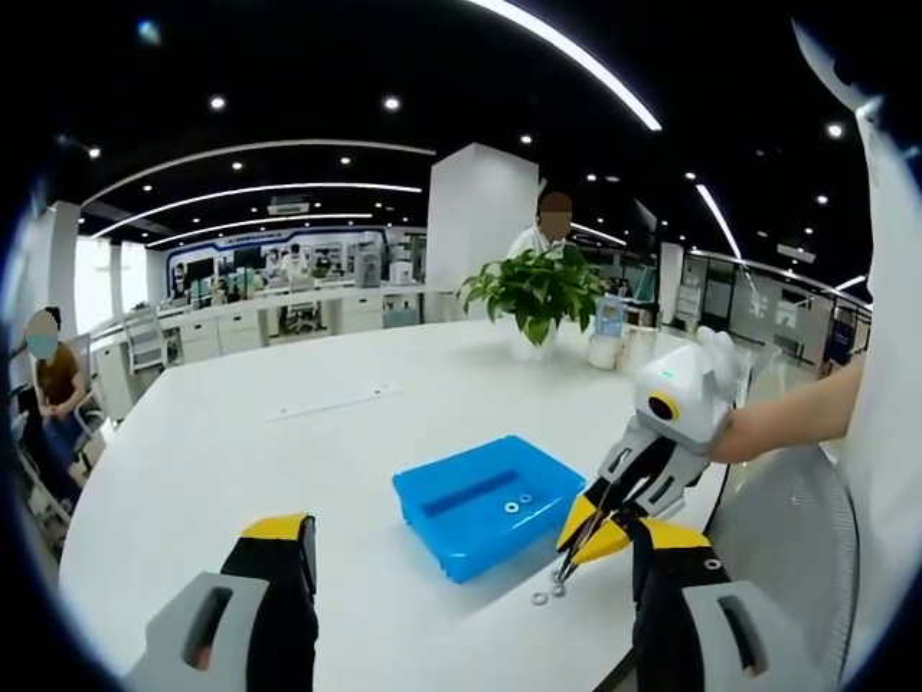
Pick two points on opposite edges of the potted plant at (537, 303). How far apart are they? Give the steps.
Real size: about 24.0 cm
Edge pixels: (513, 257), (554, 336)
Size in the image = sqrt((554 - 513)^2 + (336 - 257)^2) = 89 px
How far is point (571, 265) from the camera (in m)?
0.74
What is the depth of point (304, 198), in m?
4.20
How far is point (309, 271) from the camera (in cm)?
457.4
